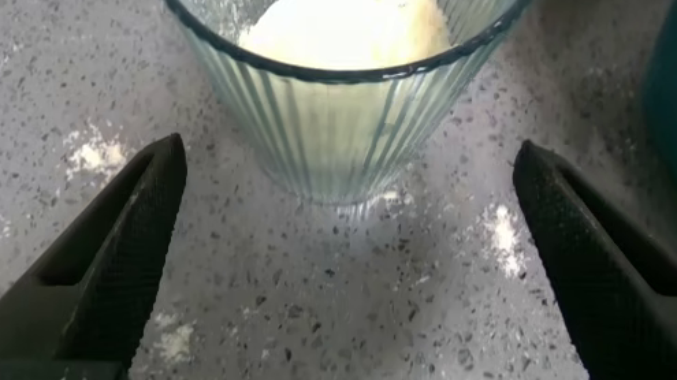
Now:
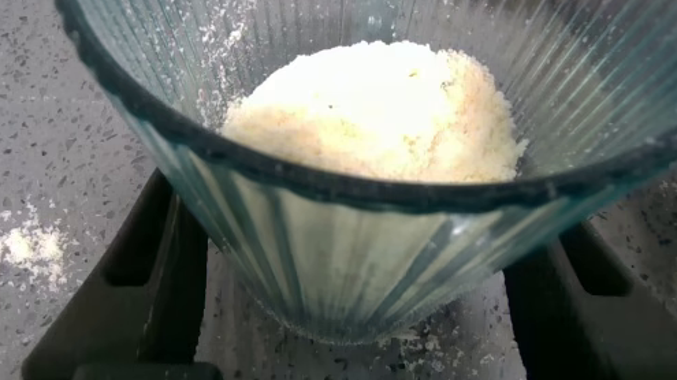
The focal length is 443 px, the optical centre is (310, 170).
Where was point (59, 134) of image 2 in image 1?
[102, 67]
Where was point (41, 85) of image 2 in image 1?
[76, 26]
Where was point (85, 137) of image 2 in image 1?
[123, 68]
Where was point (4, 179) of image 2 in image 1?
[67, 107]
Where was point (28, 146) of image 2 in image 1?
[79, 79]
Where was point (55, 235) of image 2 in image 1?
[117, 146]
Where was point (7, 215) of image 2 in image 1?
[76, 134]
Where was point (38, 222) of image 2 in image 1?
[102, 137]
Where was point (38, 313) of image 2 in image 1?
hidden
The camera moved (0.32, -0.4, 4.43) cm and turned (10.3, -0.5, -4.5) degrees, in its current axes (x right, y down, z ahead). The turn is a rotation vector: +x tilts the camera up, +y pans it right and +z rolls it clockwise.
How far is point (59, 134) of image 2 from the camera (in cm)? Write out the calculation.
In image 1: (102, 67)
Lens distortion: small
With the camera's turn undone = (102, 67) rotated by (-10.3, 0.5, 4.5) degrees = (118, 133)
Disparity in x = 118 - 59 = 59 px
Pixels from centre = 118 - 310 = -192 px
Depth = (focal length * move right - pixels from centre * move ahead) / disparity = (443 * 0.32 - (-192) * 4.43) / 59 = (141.76 - (-850.56)) / 59 = 992.32 / 59 = 16.8 cm
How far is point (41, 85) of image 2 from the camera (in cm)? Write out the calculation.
In image 1: (76, 26)
Lens distortion: small
With the camera's turn undone = (76, 26) rotated by (-10.3, 0.5, 4.5) degrees = (99, 94)
Disparity in x = 99 - 41 = 58 px
Pixels from centre = 99 - 310 = -211 px
Depth = (focal length * move right - pixels from centre * move ahead) / disparity = (443 * 0.32 - (-211) * 4.43) / 58 = (141.76 - (-934.73)) / 58 = 1076.49 / 58 = 18.6 cm
